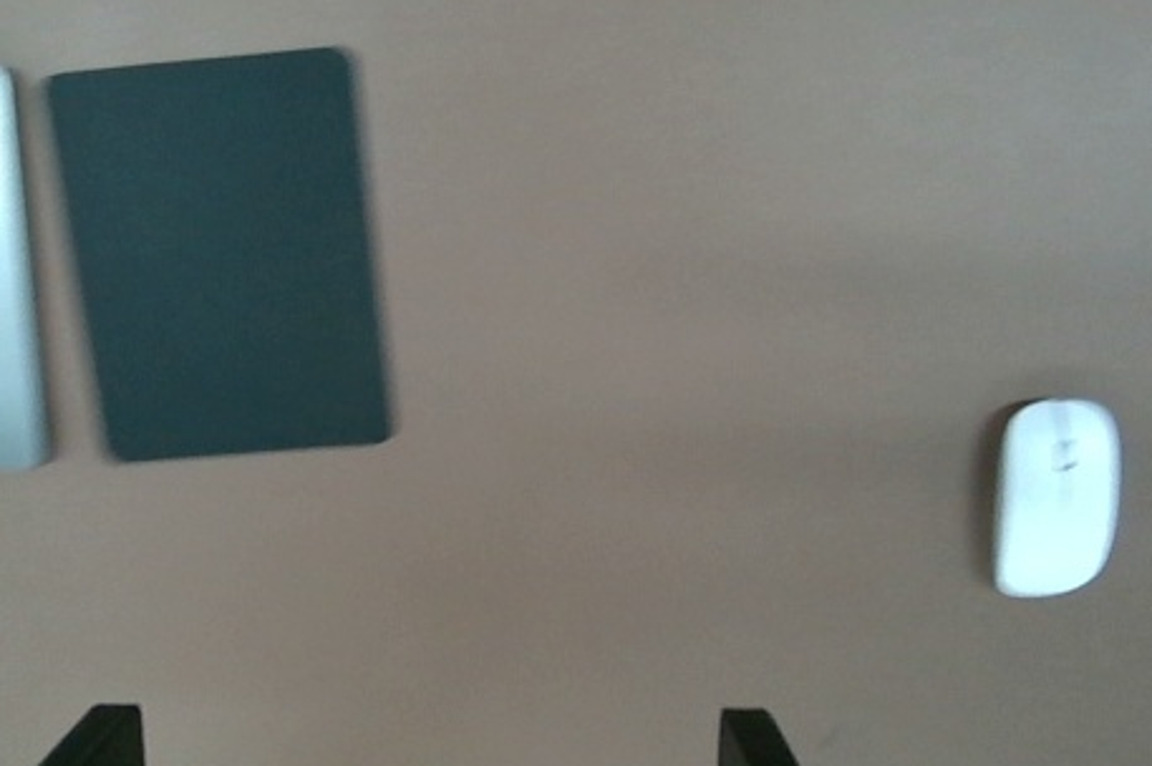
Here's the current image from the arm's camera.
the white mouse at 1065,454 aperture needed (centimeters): 6.2
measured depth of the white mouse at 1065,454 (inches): 20.3
